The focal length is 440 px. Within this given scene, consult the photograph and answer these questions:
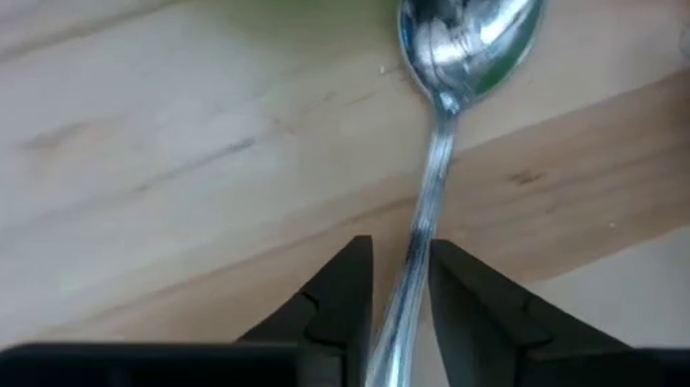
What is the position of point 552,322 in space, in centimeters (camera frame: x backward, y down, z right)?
(-6.4, 1.9, 3.1)

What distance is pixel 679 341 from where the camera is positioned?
0.415 ft

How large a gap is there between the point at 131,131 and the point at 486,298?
0.10m

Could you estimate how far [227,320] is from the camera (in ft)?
0.42

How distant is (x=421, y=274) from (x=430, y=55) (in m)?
0.06

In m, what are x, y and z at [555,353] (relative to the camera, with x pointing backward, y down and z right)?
(-0.054, 0.020, 0.026)

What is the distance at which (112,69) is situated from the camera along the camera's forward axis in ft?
0.41

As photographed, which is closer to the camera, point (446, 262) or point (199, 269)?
point (446, 262)

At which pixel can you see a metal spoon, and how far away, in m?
(471, 4), 0.112 m

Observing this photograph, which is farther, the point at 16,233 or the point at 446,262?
the point at 16,233

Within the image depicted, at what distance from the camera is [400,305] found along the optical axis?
125 mm

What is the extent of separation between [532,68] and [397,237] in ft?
0.21

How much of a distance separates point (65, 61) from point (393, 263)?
0.11 meters

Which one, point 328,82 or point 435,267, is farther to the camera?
point 328,82

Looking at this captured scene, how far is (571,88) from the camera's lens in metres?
0.12

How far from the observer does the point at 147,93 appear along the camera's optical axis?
4.93 inches

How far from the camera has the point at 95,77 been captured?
125 millimetres

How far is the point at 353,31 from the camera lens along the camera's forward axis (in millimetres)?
125
